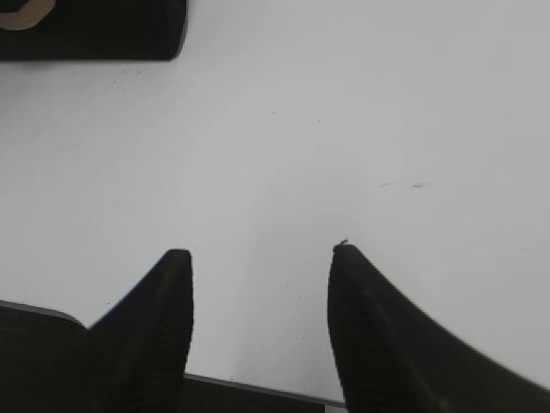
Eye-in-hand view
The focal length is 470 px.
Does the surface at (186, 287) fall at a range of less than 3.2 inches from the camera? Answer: nope
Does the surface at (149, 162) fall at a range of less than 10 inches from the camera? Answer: nope
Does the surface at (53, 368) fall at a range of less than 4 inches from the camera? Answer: yep
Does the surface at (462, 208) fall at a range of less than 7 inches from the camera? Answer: nope
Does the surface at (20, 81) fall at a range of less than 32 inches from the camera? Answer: yep
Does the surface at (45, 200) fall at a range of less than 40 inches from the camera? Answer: yep
